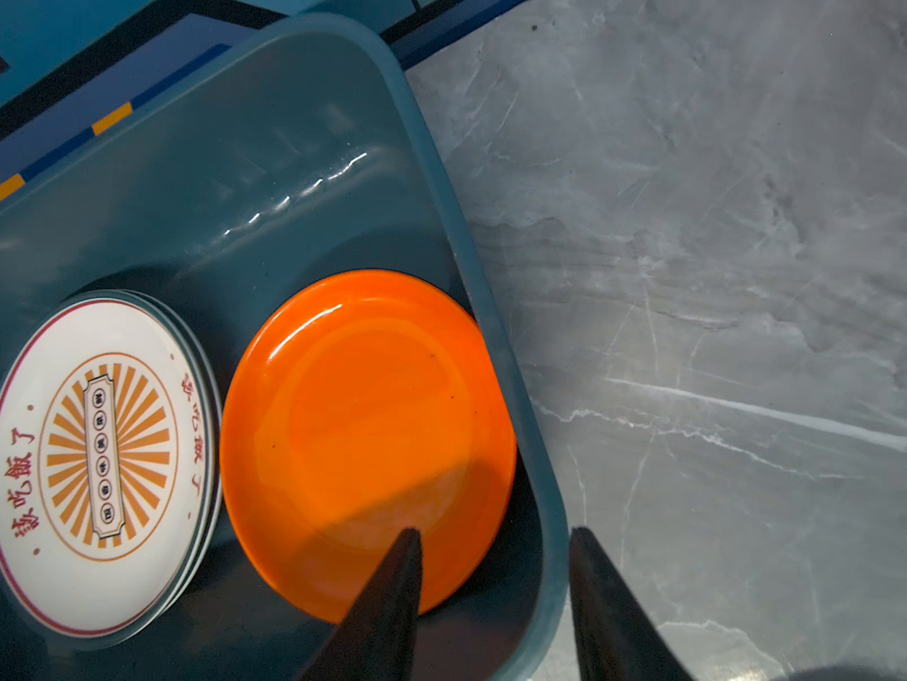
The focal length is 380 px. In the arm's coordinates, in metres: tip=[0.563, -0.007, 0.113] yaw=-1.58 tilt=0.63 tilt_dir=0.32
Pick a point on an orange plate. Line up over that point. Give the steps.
Orange plate: pixel (368, 433)
Where the gripper would land: (535, 464)
Error right in the picture ≈ -0.082 m
Error up in the picture ≈ 0.014 m
Picture right, in the arm's axes = (cos(yaw), sin(yaw)) = (cos(-1.58), sin(-1.58)) = (-0.009, -1.000)
Picture up, in the arm's axes = (-sin(yaw), cos(yaw)) = (1.000, -0.009)
Move = error right * picture right + error up * picture up = -0.082 * (-0.009, -1.000) + 0.014 * (1.000, -0.009) = (0.015, 0.082) m
New position = tip + move = (0.563, -0.007) + (0.015, 0.082) = (0.578, 0.075) m
Distance to move = sqrt(0.015^2 + 0.082^2) = 0.083 m
Lined up before the move (within 0.02 m)? 0.083 >= 0.02, so no
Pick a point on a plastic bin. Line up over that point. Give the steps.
Plastic bin: pixel (270, 180)
Where the gripper would land: (535, 464)
Error right in the picture ≈ -0.141 m
Error up in the picture ≈ 0.143 m
Picture right, in the arm's axes = (cos(yaw), sin(yaw)) = (cos(-1.58), sin(-1.58)) = (-0.009, -1.000)
Picture up, in the arm's axes = (-sin(yaw), cos(yaw)) = (1.000, -0.009)
Move = error right * picture right + error up * picture up = -0.141 * (-0.009, -1.000) + 0.143 * (1.000, -0.009) = (0.144, 0.140) m
New position = tip + move = (0.563, -0.007) + (0.144, 0.140) = (0.707, 0.133) m
Distance to move = sqrt(0.144^2 + 0.140^2) = 0.201 m
Lined up before the move (within 0.02 m)? 0.201 >= 0.02, so no
